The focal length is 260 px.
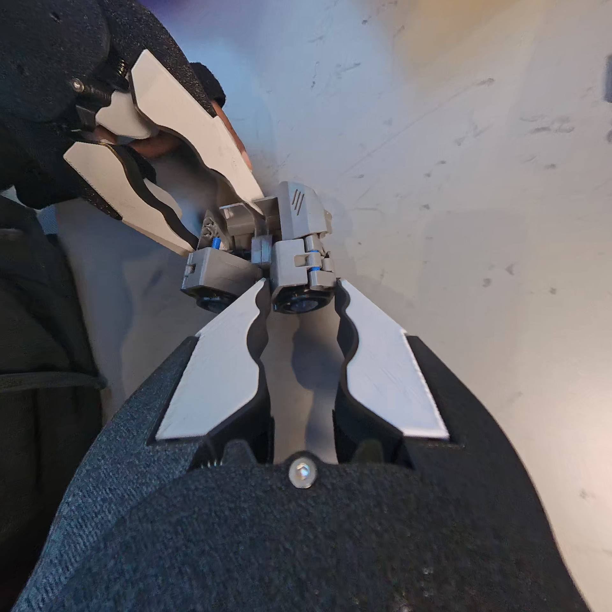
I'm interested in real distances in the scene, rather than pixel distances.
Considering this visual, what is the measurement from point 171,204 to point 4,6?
0.106m

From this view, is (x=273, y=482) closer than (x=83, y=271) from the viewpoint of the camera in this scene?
Yes

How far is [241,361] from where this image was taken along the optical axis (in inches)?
3.24

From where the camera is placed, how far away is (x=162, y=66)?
0.132 meters

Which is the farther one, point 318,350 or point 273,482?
point 318,350

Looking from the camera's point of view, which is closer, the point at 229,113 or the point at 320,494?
the point at 320,494

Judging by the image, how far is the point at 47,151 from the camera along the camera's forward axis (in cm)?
14.3

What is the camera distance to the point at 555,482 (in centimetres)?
11.9

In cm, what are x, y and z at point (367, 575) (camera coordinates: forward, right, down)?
(4.0, 0.9, 4.1)

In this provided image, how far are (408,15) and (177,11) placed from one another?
0.776ft

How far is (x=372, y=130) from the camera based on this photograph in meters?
0.169

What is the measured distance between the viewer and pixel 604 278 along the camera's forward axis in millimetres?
120

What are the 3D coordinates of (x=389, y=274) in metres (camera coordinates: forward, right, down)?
(0.156, 0.050, -0.019)

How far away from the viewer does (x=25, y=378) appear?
0.195 meters

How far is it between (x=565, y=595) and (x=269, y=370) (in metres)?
0.154

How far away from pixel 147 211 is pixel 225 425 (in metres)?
0.153

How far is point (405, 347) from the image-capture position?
0.288ft

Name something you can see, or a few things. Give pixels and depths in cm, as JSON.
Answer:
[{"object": "assembly", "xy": [291, 261], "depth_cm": 12.8}]
